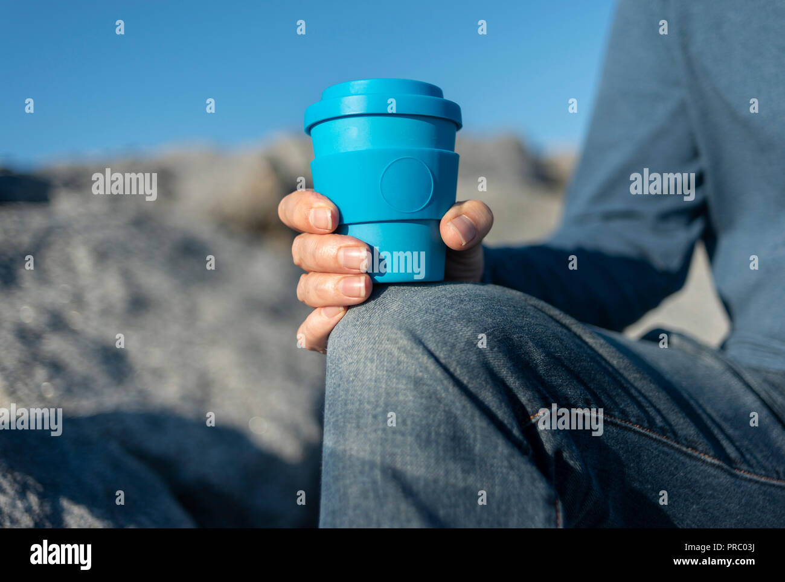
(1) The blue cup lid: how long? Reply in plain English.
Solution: close to 8.3 cm
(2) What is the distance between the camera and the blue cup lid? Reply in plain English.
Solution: Maybe 41.2 cm.
